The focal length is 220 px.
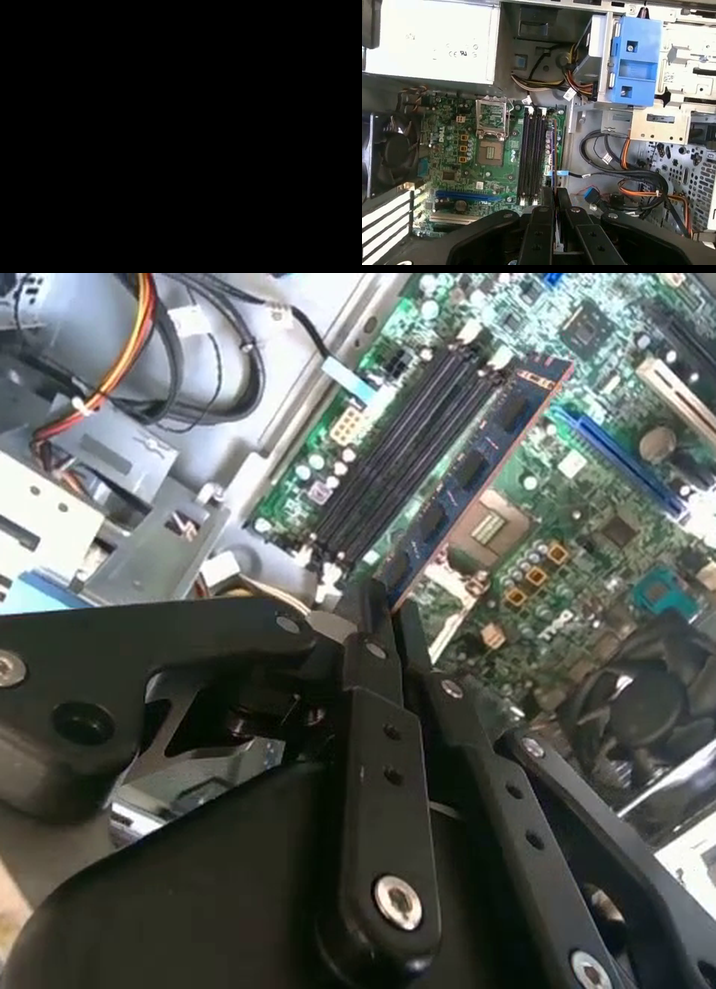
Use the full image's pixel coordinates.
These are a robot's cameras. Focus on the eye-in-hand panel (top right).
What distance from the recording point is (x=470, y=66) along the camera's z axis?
0.717 ft

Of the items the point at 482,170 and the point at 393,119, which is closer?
the point at 393,119

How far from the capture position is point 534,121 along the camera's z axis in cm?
36.0

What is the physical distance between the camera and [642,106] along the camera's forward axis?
0.715 ft

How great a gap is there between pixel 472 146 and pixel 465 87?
0.421ft

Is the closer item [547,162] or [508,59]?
[508,59]

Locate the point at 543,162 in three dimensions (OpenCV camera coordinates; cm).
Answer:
(0.6, 4.6, 36.8)

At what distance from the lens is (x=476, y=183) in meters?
0.374

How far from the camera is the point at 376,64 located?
216mm

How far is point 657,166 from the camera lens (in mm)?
344

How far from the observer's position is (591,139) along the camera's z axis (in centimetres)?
38.5

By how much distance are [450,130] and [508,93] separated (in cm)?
11.9

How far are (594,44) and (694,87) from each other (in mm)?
112

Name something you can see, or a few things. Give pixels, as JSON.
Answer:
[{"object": "ram", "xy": [552, 152]}]

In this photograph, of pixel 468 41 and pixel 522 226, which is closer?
pixel 522 226

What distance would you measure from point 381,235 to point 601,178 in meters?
0.347

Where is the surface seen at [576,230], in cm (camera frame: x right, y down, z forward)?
(1.6, 4.2, 9.5)

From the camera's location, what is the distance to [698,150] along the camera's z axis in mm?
263
